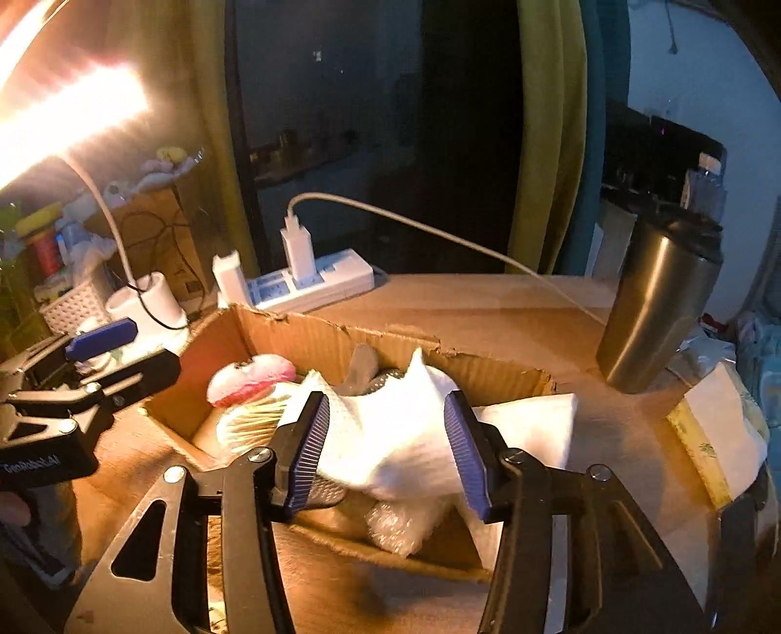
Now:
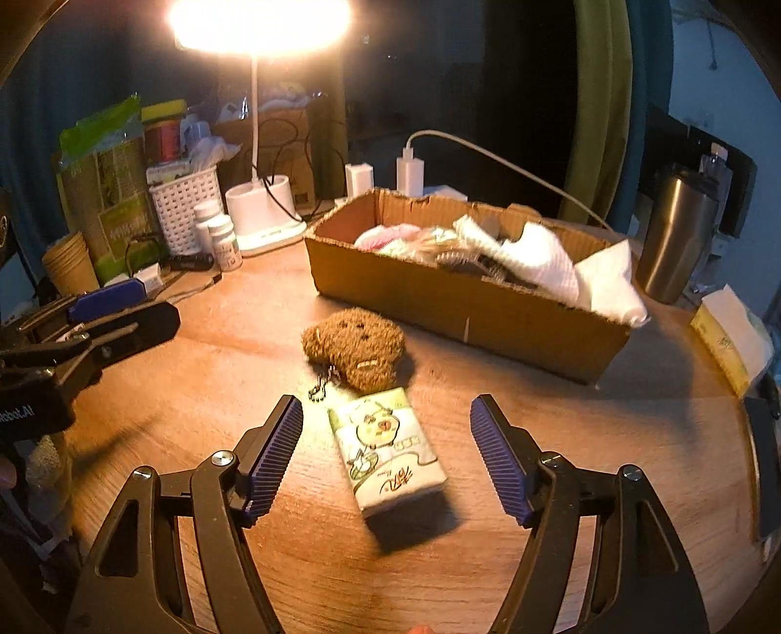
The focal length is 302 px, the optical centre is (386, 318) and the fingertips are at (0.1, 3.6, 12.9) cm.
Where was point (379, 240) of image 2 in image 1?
[228, 391]
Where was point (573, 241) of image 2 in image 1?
[491, 371]
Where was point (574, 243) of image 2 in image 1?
[492, 373]
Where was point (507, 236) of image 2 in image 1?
[392, 367]
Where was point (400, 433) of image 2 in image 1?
out of view
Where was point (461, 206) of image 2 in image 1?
[326, 327]
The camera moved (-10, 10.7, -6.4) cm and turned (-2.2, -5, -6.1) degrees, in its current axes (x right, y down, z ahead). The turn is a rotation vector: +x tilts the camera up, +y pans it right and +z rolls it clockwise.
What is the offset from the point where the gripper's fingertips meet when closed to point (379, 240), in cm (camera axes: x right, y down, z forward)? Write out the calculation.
In image 1: (228, 391)
Lens distortion: too large to triangulate
Estimated depth ~ 27.8 cm
Right of the camera ~ -0.6 cm
Down from the camera ~ -7.4 cm
From the fingertips = (right, down, depth) - fingertips = (-0.6, -7.4, 27.8) - (0.1, 3.6, 12.9) = (-0.7, -11.0, 14.9) cm
Would the fingertips close on that exact spot? no
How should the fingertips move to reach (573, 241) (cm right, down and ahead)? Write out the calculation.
In image 1: (491, 371)
Lens distortion: too large to triangulate
Estimated depth ~ 23.9 cm
Right of the camera ~ 17.8 cm
Down from the camera ~ -7.3 cm
From the fingertips = (right, down, depth) - fingertips = (17.8, -7.3, 23.9) - (0.1, 3.6, 12.9) = (17.7, -10.9, 11.0) cm
Would the fingertips close on that exact spot? no
